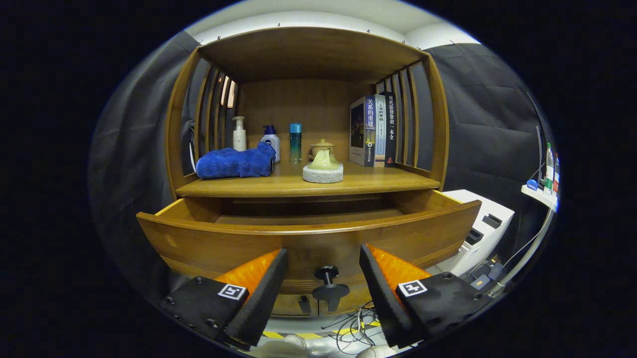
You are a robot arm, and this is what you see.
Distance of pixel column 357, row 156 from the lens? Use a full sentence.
The estimated depth of pixel column 357, row 156 from the camera is 507 millimetres.
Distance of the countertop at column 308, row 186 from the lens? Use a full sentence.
The estimated depth of the countertop at column 308, row 186 from the camera is 261 millimetres.
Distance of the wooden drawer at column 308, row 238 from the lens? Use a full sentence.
The estimated depth of the wooden drawer at column 308, row 238 from the camera is 132 millimetres.
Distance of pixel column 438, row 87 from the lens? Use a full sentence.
The estimated depth of pixel column 438, row 87 from the camera is 221 millimetres.
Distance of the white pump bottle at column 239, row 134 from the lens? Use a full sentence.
The estimated depth of the white pump bottle at column 239, row 134 from the camera is 448 millimetres.
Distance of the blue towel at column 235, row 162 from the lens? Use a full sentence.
The estimated depth of the blue towel at column 235, row 162 from the camera is 281 millimetres.
